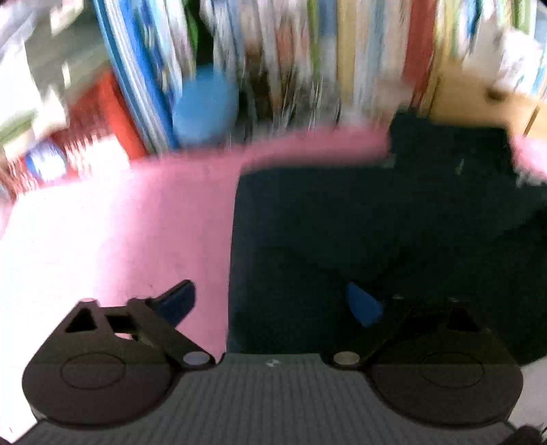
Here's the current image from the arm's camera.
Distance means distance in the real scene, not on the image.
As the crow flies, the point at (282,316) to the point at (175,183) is 18.3cm.
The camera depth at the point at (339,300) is 15.0cm.
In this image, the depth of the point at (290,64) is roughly 25.5cm.
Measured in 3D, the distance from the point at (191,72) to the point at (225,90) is 4.4cm.
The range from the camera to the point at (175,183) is 25.7cm.
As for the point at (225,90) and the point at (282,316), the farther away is the point at (225,90).
